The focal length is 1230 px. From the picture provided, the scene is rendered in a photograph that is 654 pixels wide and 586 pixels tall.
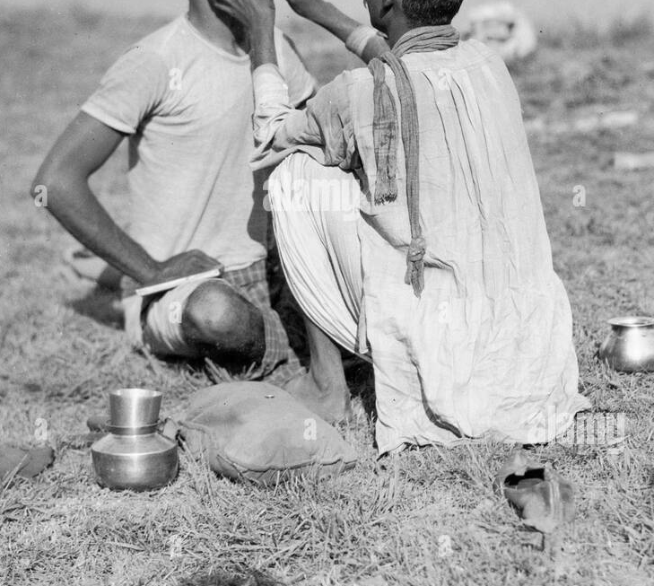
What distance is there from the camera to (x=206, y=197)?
5.07m

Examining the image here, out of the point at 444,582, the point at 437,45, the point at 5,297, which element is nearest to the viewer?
the point at 444,582

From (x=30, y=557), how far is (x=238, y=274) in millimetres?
1771

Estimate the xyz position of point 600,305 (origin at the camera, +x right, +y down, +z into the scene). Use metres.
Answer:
(1.20, 0.05, 5.44)

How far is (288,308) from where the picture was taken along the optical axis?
17.3ft

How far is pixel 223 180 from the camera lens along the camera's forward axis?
16.7 feet

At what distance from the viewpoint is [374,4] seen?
4023 millimetres

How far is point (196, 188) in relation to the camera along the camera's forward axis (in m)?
5.05

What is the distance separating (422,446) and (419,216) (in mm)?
766

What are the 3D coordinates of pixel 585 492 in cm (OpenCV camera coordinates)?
(78, 60, 379)

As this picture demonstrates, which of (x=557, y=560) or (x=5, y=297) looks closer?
(x=557, y=560)

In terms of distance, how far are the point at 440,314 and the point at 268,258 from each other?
1.39m

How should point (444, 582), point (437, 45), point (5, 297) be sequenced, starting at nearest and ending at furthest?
1. point (444, 582)
2. point (437, 45)
3. point (5, 297)

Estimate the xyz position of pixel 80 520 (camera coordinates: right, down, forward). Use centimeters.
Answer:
(-77, 71, 389)

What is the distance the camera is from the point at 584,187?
23.9 feet

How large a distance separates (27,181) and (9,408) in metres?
4.06

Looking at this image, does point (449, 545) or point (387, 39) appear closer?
point (449, 545)

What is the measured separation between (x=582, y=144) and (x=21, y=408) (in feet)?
15.2

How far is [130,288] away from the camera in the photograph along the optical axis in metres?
5.25

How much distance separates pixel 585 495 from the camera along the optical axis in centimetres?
377

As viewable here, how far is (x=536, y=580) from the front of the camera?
3351mm

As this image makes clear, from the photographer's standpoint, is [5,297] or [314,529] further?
[5,297]

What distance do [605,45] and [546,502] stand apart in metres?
7.61
